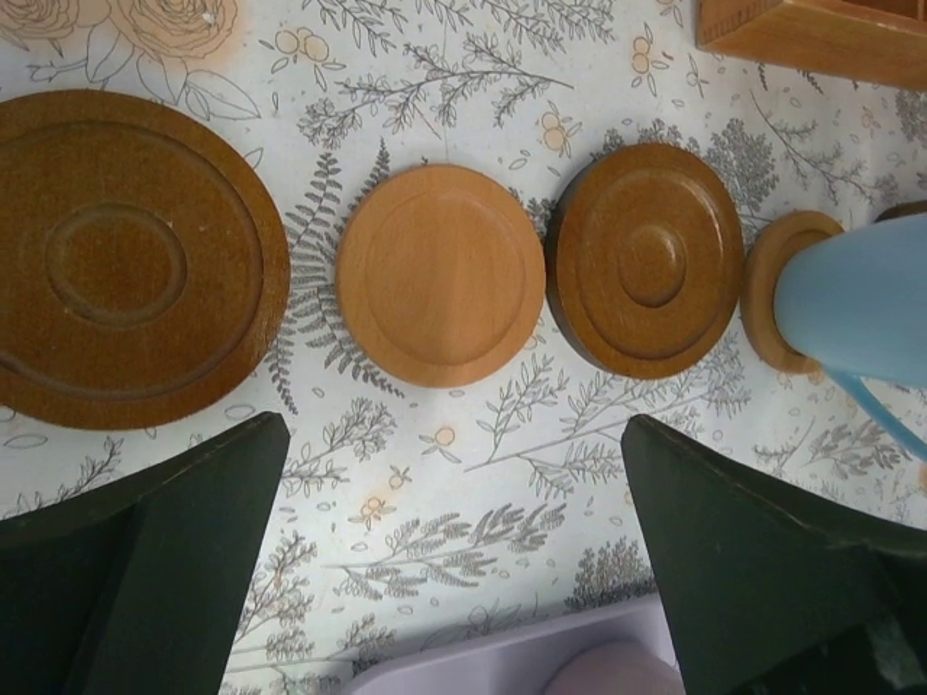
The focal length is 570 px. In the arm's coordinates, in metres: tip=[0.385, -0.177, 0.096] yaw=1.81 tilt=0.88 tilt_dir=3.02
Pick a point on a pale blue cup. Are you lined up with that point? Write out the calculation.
Pale blue cup: at (850, 296)
Going straight down, the gripper lands at: (373, 387)
Error right in the picture ≈ 0.206 m
Error up in the picture ≈ 0.038 m
Picture right, in the arm's axes = (cos(yaw), sin(yaw)) = (cos(1.81), sin(1.81)) = (-0.237, 0.972)
Picture up, in the arm's axes = (-sin(yaw), cos(yaw)) = (-0.972, -0.237)
Move = error right * picture right + error up * picture up = 0.206 * (-0.237, 0.972) + 0.038 * (-0.972, -0.237) = (-0.086, 0.191) m
Goal = tip + move = (0.385, -0.177) + (-0.086, 0.191) = (0.299, 0.014) m
Distance to move = sqrt((-0.086)^2 + 0.191^2) = 0.209 m
Lined up (within 0.02 m)? 0.209 >= 0.02, so no
